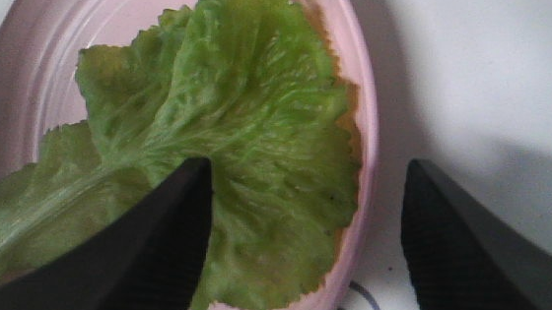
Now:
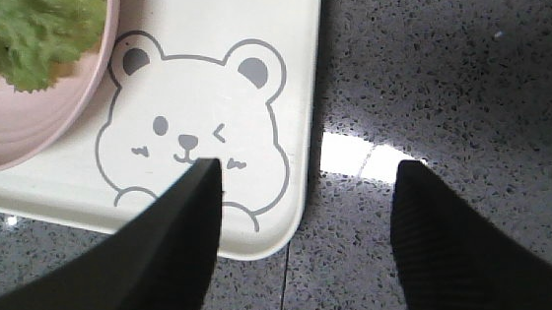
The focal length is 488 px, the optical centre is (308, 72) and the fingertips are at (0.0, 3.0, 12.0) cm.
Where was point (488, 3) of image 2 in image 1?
out of view
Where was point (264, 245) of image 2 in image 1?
out of view
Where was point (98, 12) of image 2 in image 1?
[308, 239]
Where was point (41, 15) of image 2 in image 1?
[228, 215]
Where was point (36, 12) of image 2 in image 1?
[221, 206]
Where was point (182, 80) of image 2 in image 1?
out of view
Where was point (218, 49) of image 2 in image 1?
out of view
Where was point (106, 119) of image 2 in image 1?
out of view
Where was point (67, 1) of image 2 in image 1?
[270, 204]
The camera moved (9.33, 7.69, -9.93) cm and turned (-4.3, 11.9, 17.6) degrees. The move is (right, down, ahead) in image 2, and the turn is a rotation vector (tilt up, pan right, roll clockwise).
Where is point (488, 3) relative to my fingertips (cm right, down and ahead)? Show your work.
Match in image 1: out of view, so can't triangulate
Depth ≈ 22.0 cm
Right of the camera = (x − centre x) × depth ÷ focal length = (488 − 308) × 22.0 ÷ 488 = 8.1 cm
Down from the camera = (y − centre y) × depth ÷ focal length = (3 − 72) × 22.0 ÷ 488 = -3.1 cm
Offset = (right, down, depth) − fingertips = (8.1, -3.1, 22.0) − (0.0, 3.0, 12.0) = (8.1, -6.1, 10.0) cm
Between the fingers? no
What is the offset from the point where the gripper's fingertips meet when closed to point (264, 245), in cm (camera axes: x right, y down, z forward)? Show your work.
Match in image 1: out of view, so can't triangulate
Depth ≈ 24.6 cm
Right of the camera = (x − centre x) × depth ÷ focal length = (264 − 308) × 24.6 ÷ 488 = -2.2 cm
Down from the camera = (y − centre y) × depth ÷ focal length = (245 − 72) × 24.6 ÷ 488 = 8.7 cm
Offset = (right, down, depth) − fingertips = (-2.2, 8.7, 24.6) − (0.0, 3.0, 12.0) = (-2.2, 5.7, 12.6) cm
Between the fingers? no
